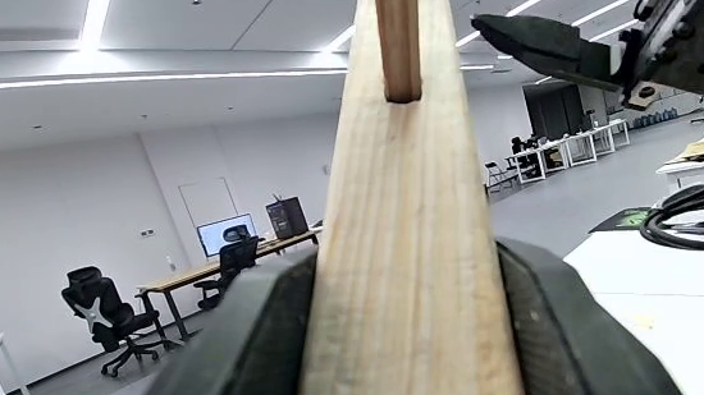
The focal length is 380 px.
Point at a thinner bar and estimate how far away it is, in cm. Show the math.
Pixel: (393, 0)
Endpoints: (376, 7), (418, 5)
Apparent size = √((418 − 376)² + (7 − 5)²) = 42 px
Actual size ≈ 1.0 cm
Depth = focal length × actual size ÷ apparent size = 380 × 1.0 ÷ 42 = 9.0 cm
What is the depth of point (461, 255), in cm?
8.8
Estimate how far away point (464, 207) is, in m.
0.096
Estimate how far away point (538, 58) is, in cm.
19.9
